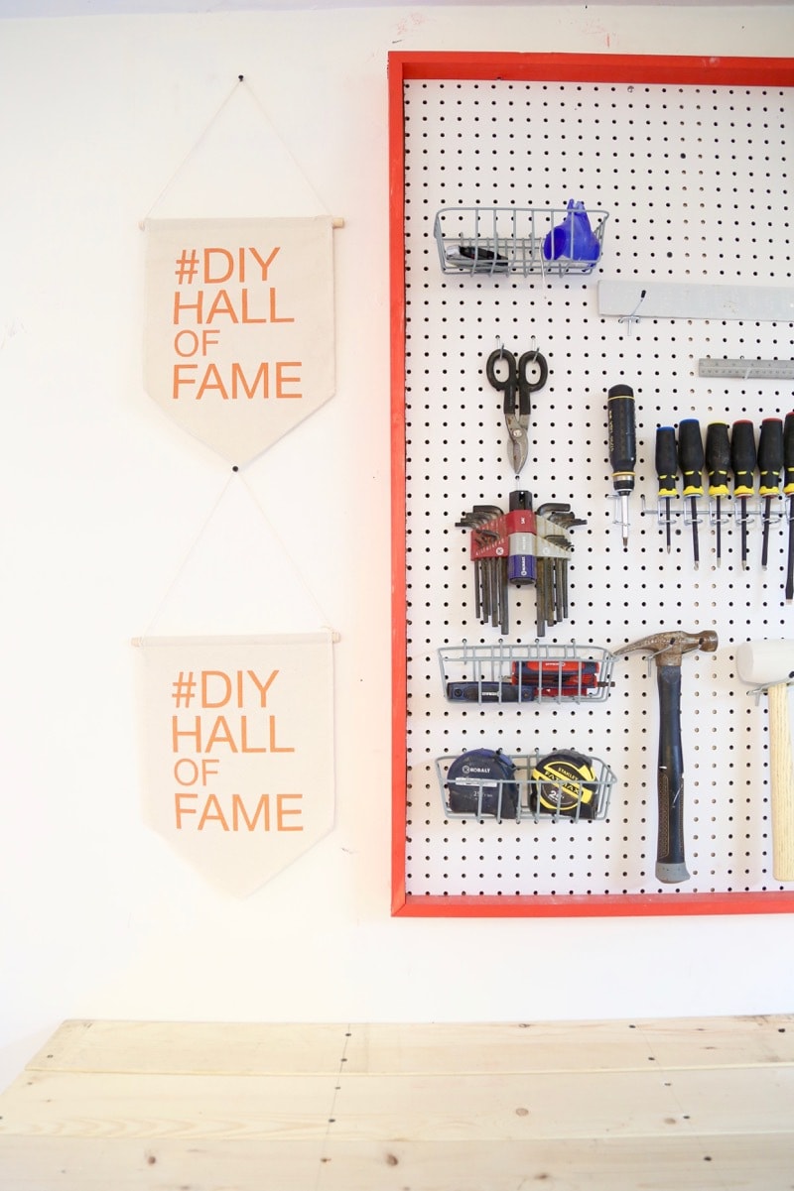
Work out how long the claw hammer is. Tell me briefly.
Somewhere around 0.3 m.

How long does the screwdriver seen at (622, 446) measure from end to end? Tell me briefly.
About 0.2 m, I think.

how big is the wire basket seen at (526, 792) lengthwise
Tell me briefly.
Approximately 0.2 m.

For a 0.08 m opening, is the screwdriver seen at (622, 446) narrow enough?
yes

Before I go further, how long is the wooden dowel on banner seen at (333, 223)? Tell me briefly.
Maybe 0.3 m.

